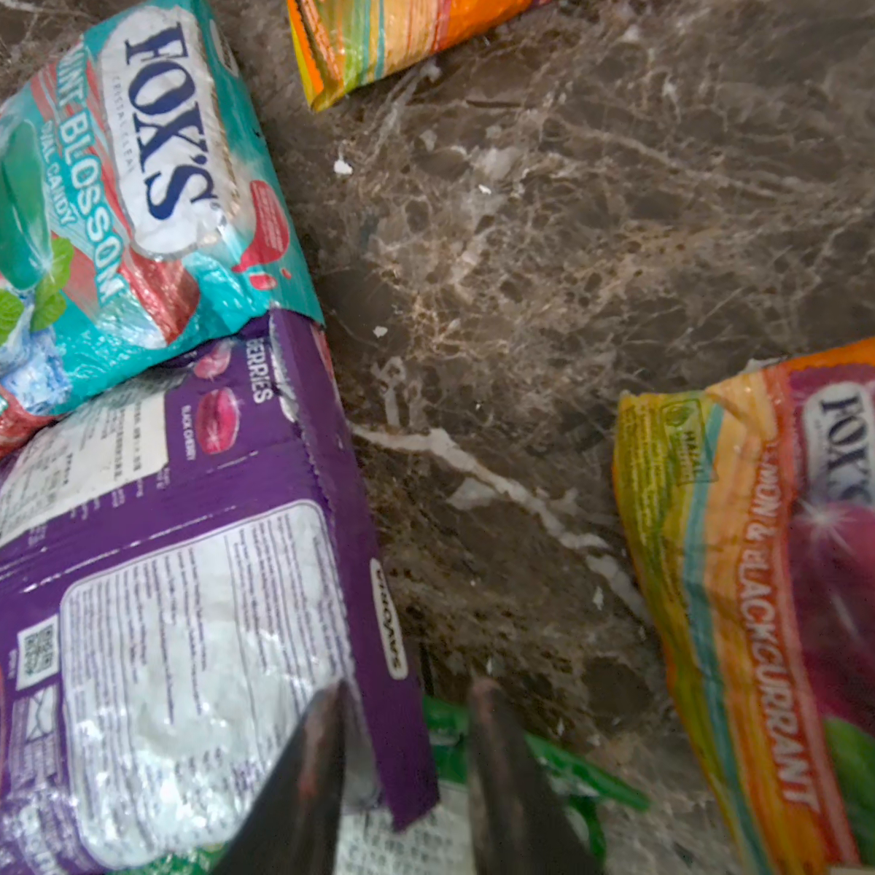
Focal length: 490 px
Q1. how far forward along the tool axis is the purple packet at pixel (175, 606) relative to the finger tips
No need to be exact. Use a full sentence.
A1. In the pointing direction, the distance still to close between the jaws and the purple packet at pixel (175, 606) is 19 mm.

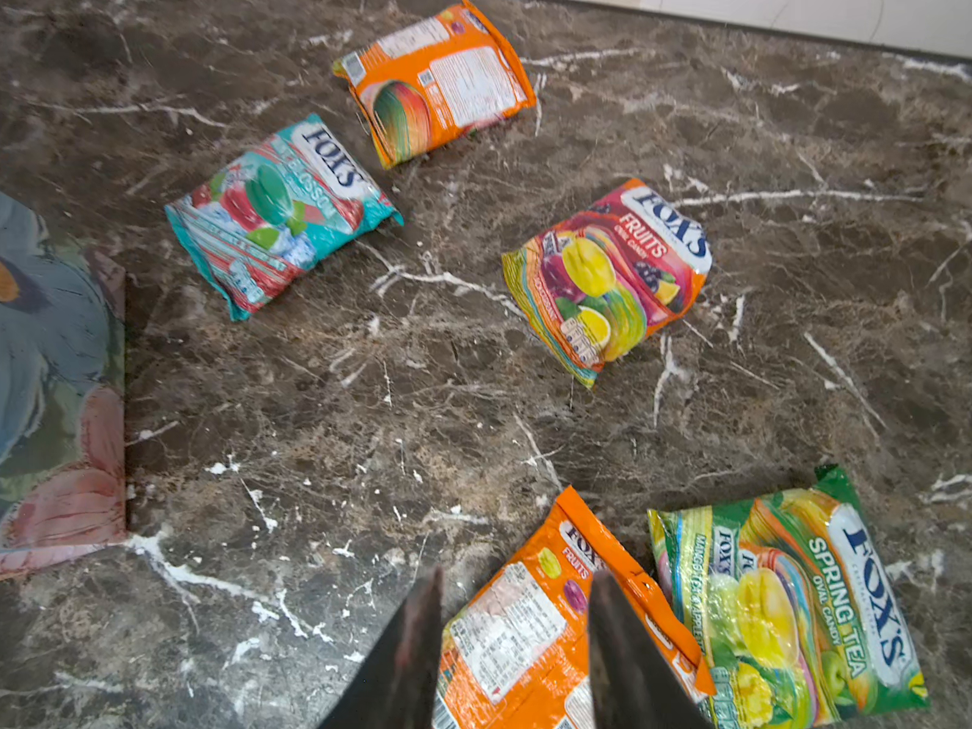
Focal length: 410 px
Q2. how far forward along the tool axis is the orange packet at pixel (518, 640) relative to the finger tips
No need to be exact. Use a full sentence.
A2. In the pointing direction, the distance still to close between the jaws and the orange packet at pixel (518, 640) is 87 mm.

